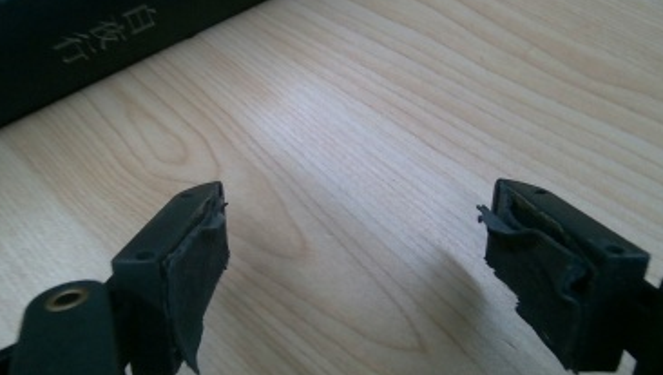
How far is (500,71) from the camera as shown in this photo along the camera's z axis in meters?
0.15

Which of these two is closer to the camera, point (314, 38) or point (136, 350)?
point (136, 350)

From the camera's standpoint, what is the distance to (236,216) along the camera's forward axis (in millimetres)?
118

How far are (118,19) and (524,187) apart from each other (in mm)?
131

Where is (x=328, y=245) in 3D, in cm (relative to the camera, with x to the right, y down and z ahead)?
(-0.1, 1.7, 11.5)

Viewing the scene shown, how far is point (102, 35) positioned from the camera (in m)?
0.13

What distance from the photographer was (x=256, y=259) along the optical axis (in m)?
0.11

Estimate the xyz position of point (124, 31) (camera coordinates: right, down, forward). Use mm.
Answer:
(-70, -53, 130)

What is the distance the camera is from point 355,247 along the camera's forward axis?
0.12m

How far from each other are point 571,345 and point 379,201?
0.06m

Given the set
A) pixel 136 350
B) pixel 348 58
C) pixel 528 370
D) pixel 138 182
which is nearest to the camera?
pixel 136 350

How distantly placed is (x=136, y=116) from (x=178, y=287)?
9.0 centimetres

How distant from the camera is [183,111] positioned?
0.444 ft

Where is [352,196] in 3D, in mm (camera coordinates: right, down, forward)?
(6, 3, 123)

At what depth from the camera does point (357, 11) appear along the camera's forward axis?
0.533ft

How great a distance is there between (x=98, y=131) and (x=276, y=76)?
0.209 ft

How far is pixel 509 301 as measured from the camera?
0.360 feet

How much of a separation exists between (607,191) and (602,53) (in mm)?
65

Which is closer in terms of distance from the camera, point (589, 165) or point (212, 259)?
point (212, 259)

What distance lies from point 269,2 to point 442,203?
0.11 meters

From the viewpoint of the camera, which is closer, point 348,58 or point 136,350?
point 136,350

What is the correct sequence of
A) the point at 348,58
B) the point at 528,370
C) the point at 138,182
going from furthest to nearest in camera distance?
the point at 348,58 → the point at 138,182 → the point at 528,370

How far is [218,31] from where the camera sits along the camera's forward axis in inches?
6.06
